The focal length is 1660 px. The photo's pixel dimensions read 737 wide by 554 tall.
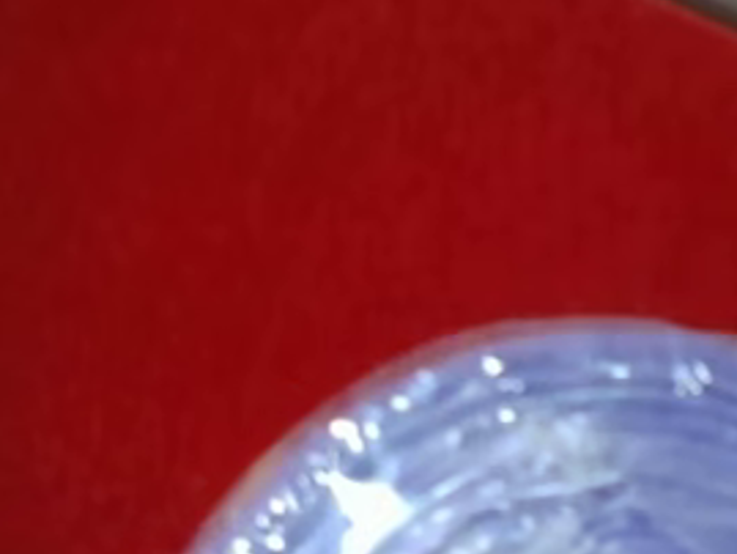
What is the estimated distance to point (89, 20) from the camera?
236 mm

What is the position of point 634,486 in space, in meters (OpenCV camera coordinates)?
(0.016, 0.012, 0.098)

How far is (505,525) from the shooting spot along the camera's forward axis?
97 mm

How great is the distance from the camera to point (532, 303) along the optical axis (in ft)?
0.733

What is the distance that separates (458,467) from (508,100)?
14.1 centimetres

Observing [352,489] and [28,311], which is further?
[28,311]

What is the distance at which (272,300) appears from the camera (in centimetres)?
22.3

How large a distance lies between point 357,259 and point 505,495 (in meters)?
0.128

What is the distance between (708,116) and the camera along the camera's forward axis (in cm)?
23.4

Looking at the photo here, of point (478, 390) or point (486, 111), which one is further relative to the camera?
point (486, 111)

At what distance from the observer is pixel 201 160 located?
0.753 feet

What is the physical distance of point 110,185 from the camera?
228 mm

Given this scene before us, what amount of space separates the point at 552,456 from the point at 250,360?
4.87 inches

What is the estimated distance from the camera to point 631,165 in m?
0.231

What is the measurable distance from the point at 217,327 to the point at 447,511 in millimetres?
126

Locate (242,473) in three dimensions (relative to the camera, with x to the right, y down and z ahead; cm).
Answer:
(-1.6, 2.5, 21.4)

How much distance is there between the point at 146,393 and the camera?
0.714 ft

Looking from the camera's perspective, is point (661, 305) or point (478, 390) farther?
point (661, 305)

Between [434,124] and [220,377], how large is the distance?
4.6 centimetres

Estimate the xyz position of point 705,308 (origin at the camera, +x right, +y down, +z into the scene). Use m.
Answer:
(0.046, 0.004, 0.224)

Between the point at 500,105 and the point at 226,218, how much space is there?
0.041m
